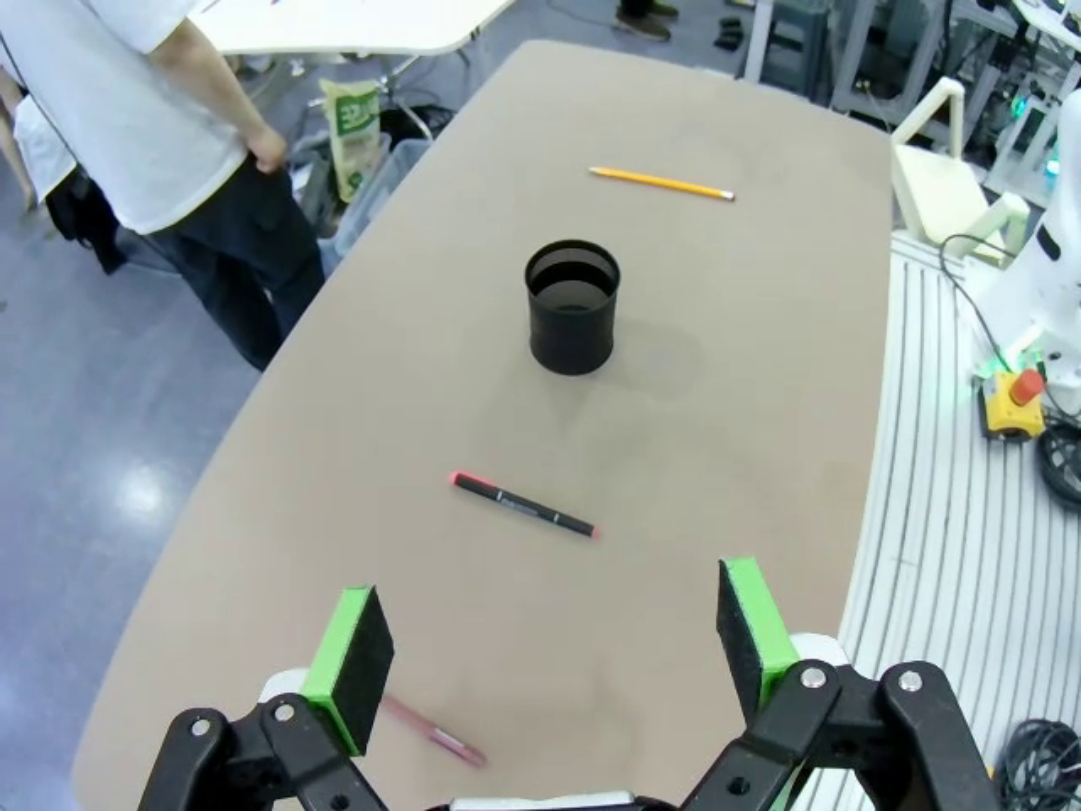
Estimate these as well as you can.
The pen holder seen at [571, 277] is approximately 0.070 metres in width.
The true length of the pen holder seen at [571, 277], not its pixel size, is 0.124 metres.
